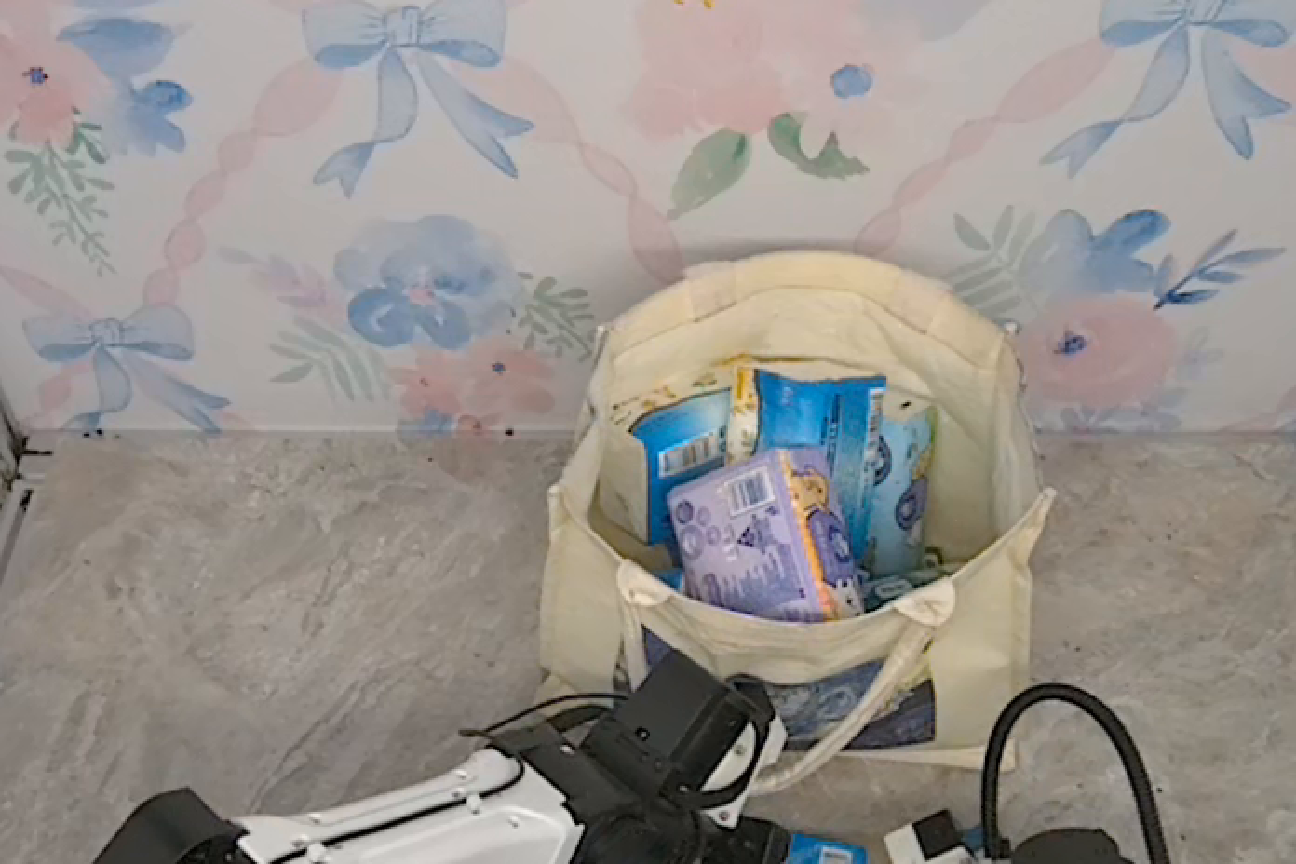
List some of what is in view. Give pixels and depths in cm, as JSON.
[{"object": "blue tissue pack near bag", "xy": [684, 440], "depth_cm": 95.5}, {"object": "blue tissue pack barcode", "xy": [794, 416], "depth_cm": 90.4}, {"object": "floral blue tissue pack upright", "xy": [900, 432], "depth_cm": 96.3}]
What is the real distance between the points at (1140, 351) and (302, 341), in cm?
72.4
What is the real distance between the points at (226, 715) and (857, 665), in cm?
49.4
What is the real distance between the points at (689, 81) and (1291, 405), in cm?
64.1
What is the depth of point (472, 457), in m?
1.233
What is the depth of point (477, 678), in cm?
108.1
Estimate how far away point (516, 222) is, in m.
1.105
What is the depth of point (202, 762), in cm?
103.6
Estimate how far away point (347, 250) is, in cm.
112.4
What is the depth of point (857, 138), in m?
1.049
